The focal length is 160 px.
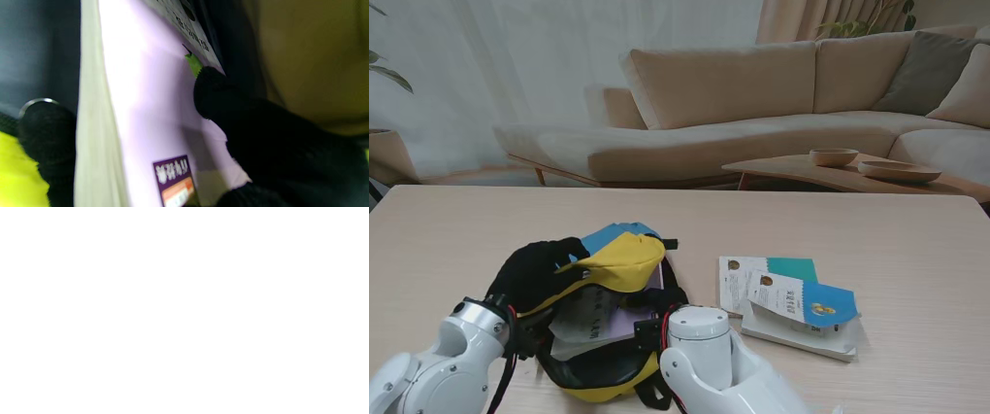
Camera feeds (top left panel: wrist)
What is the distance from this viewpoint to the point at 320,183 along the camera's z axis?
0.047 m

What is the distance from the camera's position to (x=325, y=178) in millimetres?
47

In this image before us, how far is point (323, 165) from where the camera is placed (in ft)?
0.156

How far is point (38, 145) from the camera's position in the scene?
0.059 metres

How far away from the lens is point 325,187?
0.046 m

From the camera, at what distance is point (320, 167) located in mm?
48

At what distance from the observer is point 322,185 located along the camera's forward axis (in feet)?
0.153
